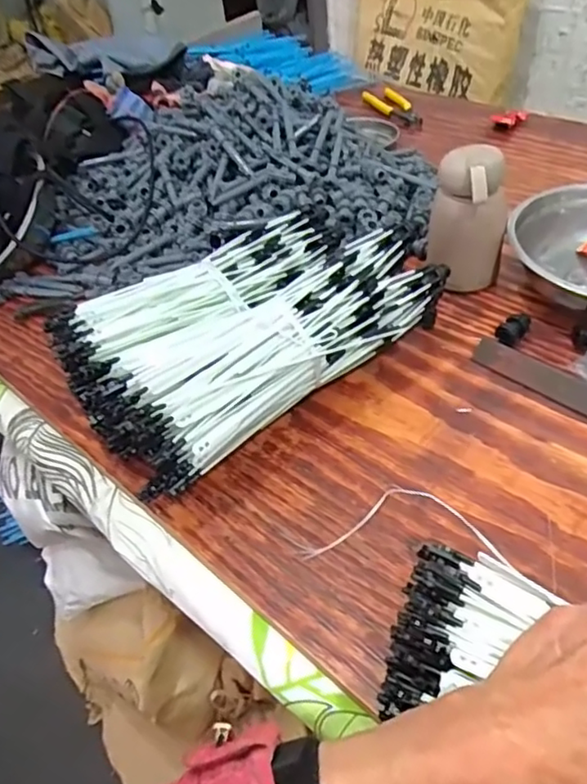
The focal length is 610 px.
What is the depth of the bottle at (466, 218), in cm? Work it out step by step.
Opposite edges: (479, 144), (458, 293)
Actual size ≈ 16.0 cm
Size in the image = √((479 - 458)² + (293 - 144)²) = 150 px
Distance from the camera = focal length · actual size / size in the image = 610 · 16.0 / 150 = 65.1 cm
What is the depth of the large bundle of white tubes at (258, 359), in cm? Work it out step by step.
Opposite edges: (100, 437), (400, 229)
Actual size ≈ 34.8 cm
Size in the image = √((400 - 100)² + (437 - 229)²) = 365 px
Distance from the camera = focal length · actual size / size in the image = 610 · 34.8 / 365 = 58.2 cm
